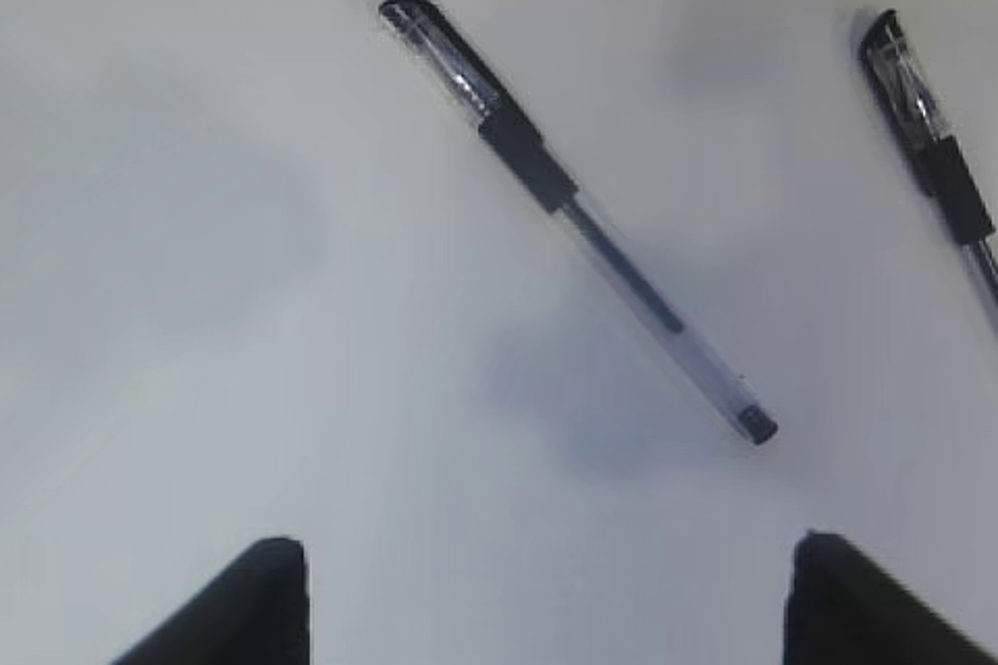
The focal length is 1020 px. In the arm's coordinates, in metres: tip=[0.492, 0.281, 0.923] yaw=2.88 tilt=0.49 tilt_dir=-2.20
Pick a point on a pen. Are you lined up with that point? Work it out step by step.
Pen: at (416, 19)
Where the gripper would land: (434, 510)
Offset right in the image ≈ -0.008 m
Offset up in the image ≈ 0.125 m
Image right, in the arm's axes = (cos(yaw), sin(yaw)) = (cos(2.88), sin(2.88)) = (-0.966, 0.259)
Image up, in the arm's axes = (-sin(yaw), cos(yaw)) = (-0.259, -0.966)
Move = offset right * image right + offset up * image up = -0.008 * (-0.966, 0.259) + 0.125 * (-0.259, -0.966) = (-0.025, -0.123) m
New position = tip + move = (0.492, 0.281) + (-0.025, -0.123) = (0.467, 0.158) m
Length of the move = sqrt((-0.025)^2 + (-0.123)^2) = 0.126 m
Lined up (within 0.02 m)? 0.126 >= 0.02, so no
